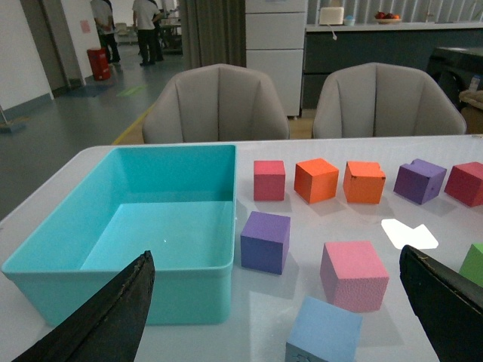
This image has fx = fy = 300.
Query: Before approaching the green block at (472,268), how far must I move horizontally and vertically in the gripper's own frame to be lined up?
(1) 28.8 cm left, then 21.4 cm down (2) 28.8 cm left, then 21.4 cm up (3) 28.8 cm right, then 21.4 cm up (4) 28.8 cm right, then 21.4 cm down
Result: (4)
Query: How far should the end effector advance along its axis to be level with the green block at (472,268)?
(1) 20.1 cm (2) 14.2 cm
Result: (1)
